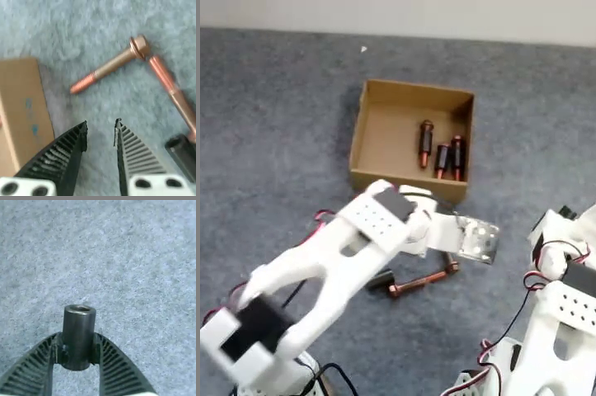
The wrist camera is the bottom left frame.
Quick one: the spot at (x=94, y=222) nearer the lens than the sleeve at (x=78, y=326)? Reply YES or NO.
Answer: NO
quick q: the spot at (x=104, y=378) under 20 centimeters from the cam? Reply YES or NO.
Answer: YES
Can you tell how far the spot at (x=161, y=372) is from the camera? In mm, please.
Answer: about 181 millimeters
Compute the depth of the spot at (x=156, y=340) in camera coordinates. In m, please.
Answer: about 0.190 meters
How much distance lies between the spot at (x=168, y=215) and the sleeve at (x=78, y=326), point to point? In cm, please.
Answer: about 18.4 centimeters
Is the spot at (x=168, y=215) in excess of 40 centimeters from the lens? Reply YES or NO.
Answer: NO
